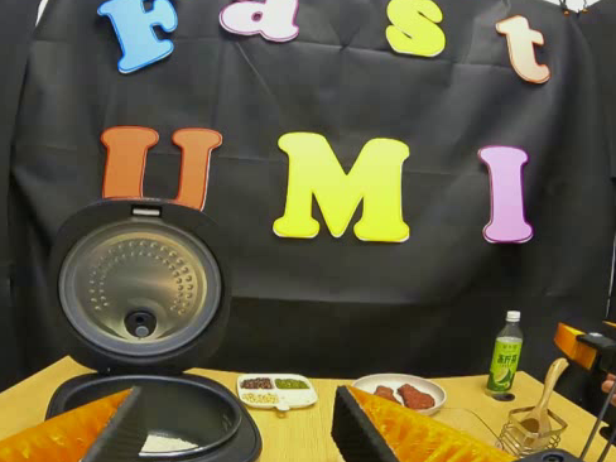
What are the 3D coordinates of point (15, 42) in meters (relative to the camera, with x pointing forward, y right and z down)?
(0.816, -0.830, -0.628)

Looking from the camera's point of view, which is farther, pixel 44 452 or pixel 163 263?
pixel 163 263

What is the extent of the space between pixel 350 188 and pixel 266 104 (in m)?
0.345

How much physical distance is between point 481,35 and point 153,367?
1362 mm

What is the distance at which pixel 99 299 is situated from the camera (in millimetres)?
459

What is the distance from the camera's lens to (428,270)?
106.3 cm

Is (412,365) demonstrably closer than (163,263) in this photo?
No

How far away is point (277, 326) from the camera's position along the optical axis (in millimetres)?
1025

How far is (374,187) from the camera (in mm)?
1065

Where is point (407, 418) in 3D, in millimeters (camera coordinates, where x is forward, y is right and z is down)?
(123, 36, 73)

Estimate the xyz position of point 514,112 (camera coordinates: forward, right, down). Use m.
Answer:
(1.088, 0.653, -0.404)

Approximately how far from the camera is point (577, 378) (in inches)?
42.13

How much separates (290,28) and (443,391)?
114.5 cm

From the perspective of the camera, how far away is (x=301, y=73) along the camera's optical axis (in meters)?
1.051

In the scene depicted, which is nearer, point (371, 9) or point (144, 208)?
point (144, 208)

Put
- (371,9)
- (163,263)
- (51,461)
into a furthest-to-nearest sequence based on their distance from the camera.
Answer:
(371,9) → (163,263) → (51,461)

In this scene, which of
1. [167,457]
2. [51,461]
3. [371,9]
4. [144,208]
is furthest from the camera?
[371,9]

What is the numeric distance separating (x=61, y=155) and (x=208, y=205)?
1.491ft

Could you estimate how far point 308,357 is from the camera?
1032 mm

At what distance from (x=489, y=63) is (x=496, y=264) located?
0.703 meters

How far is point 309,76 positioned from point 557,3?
1.187 meters

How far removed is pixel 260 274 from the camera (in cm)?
102.7

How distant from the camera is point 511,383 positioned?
0.783 metres
